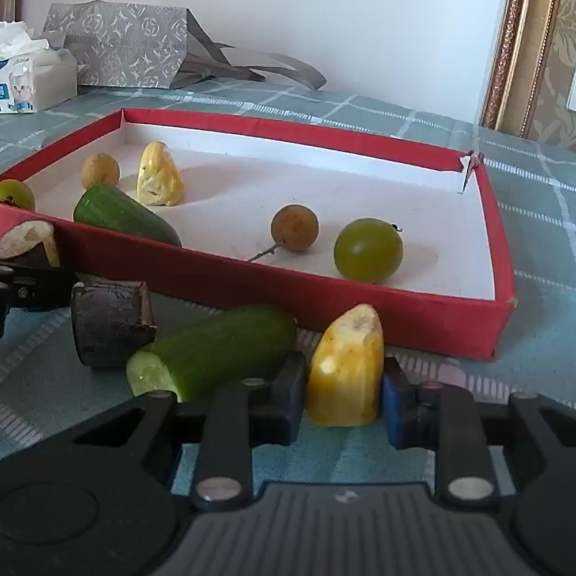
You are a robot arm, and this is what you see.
> If the yellow fruit wedge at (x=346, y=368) were spun around to face directly away from the yellow chunk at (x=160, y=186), which side of the picture would it be facing, right or left?
right
> With pixel rows counted downward from the top edge, which has the smaller row number, the yellow chunk or the yellow fruit wedge?
the yellow chunk
> Is pulling the yellow fruit wedge to the right in the photo a way to move it away from the yellow chunk?
yes
> To get the yellow fruit wedge sharp after focusing on the yellow chunk, would the focus have to move farther out?
no
> A robot must accept the correct claim about distance to the camera. Which does it accept: the yellow chunk is nearer or the yellow fruit wedge is nearer?
the yellow fruit wedge is nearer
